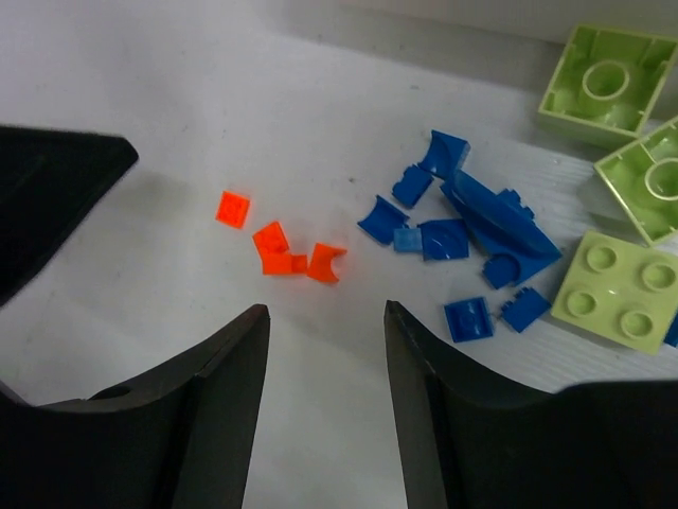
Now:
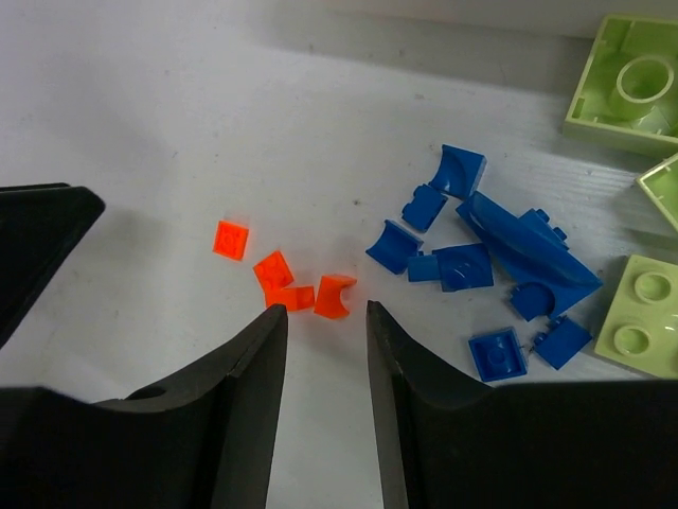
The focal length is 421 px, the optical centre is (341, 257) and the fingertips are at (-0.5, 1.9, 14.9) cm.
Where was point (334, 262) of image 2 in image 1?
[327, 232]
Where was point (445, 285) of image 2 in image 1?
[426, 255]
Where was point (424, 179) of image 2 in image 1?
[413, 161]
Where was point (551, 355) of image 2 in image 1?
[515, 320]
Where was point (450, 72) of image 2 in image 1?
[443, 67]
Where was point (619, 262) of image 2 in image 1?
[577, 240]
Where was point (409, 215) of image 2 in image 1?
[398, 193]
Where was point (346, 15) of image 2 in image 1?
[355, 11]
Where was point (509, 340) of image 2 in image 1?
[479, 307]
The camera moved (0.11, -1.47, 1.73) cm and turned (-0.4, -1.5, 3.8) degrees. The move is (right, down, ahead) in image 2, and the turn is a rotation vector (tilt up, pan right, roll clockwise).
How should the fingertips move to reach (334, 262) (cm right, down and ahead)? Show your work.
Same point in image 1: (327, 232)
Lens distortion: small
With the camera's turn undone = (327, 232) rotated by (0.4, 1.5, -3.8) degrees = (336, 230)
Disparity in y = 230 - 262 = -32 px
Pixels from centre = 230 - 257 = -27 px
Depth = (focal length · move down - pixels from centre · move ahead) / disparity = (421 · (-1.47) - (-27) · 1.73) / (-32) = (-618.87 - (-46.71)) / (-32) = -572.16 / (-32) = 17.9 cm
Right of the camera = (x - centre x) · depth / focal length = (334 - 341) · 17.9 / 421 = -0.3 cm
Down from the camera = (y - centre y) · depth / focal length = (262 - 257) · 17.9 / 421 = 0.2 cm
Offset = (right, down, depth) - fingertips = (-0.3, 0.2, 17.9) - (-0.5, 1.9, 14.9) = (0.2, -1.7, 3.0) cm
If I closed now, would that point be between the fingertips? no
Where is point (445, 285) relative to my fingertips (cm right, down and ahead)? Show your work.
Same point in image 1: (426, 255)
Lens distortion: small
With the camera's turn undone = (426, 255) rotated by (0.4, 1.5, -3.8) degrees = (437, 246)
Disparity in y = 246 - 285 = -39 px
Pixels from centre = 246 - 257 = -11 px
Depth = (focal length · move down - pixels from centre · move ahead) / disparity = (421 · (-1.47) - (-11) · 1.73) / (-39) = (-618.87 - (-19.03)) / (-39) = -599.84 / (-39) = 15.4 cm
Right of the camera = (x - centre x) · depth / focal length = (445 - 341) · 15.4 / 421 = 3.8 cm
Down from the camera = (y - centre y) · depth / focal length = (285 - 257) · 15.4 / 421 = 1.0 cm
Offset = (right, down, depth) - fingertips = (3.8, 1.0, 15.4) - (-0.5, 1.9, 14.9) = (4.3, -0.9, 0.5) cm
If I closed now, would that point be between the fingertips? maybe
